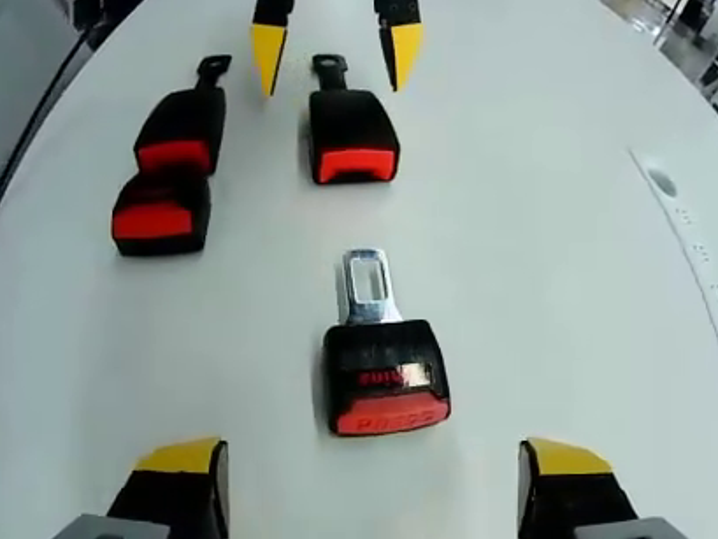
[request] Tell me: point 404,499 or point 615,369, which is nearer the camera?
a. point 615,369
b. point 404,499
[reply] b
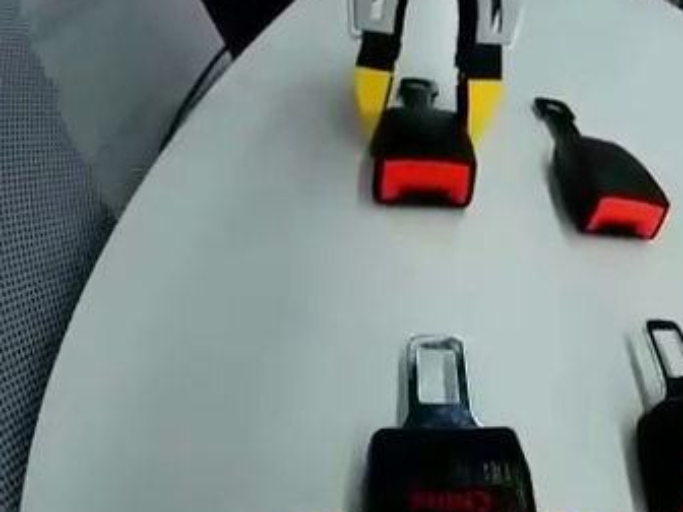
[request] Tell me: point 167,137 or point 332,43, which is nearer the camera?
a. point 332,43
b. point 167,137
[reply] b
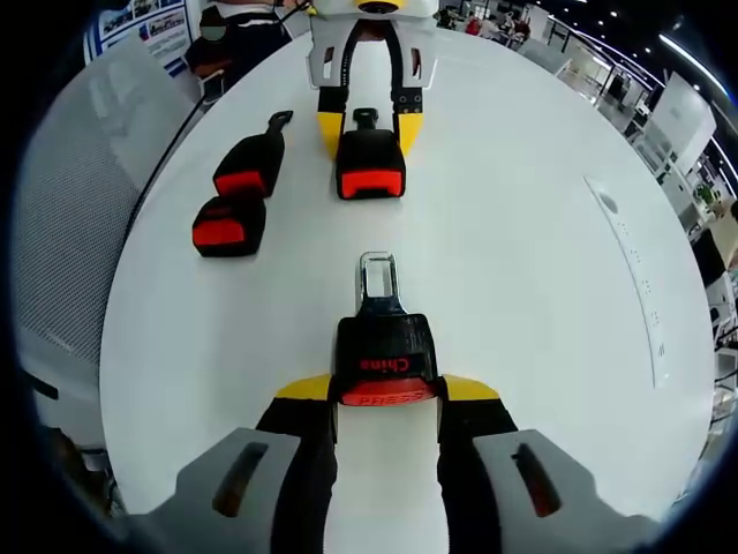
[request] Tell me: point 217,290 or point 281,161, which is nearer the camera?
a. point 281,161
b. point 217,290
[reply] b
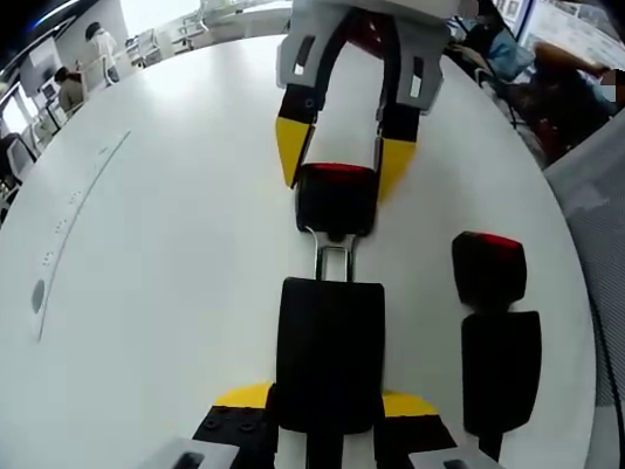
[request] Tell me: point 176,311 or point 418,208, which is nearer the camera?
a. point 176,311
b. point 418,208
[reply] a
